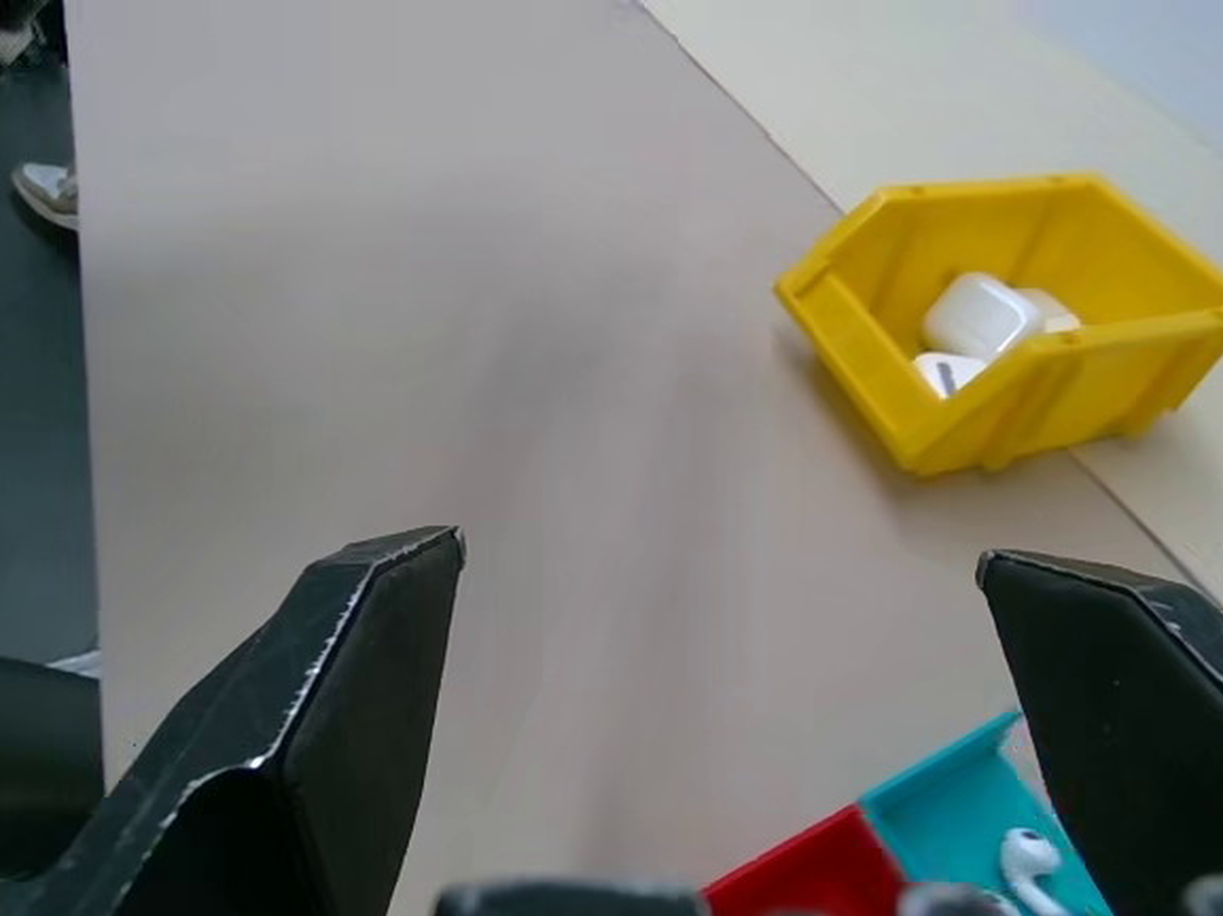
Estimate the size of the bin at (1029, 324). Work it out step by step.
Actual span: about 15.1 cm
Edges: (908, 187), (1129, 436)
Apparent span = sqrt((1129 - 908)^2 + (436 - 187)^2) = 333 px
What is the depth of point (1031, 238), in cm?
41.3
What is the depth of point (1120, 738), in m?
0.074
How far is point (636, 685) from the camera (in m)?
0.263
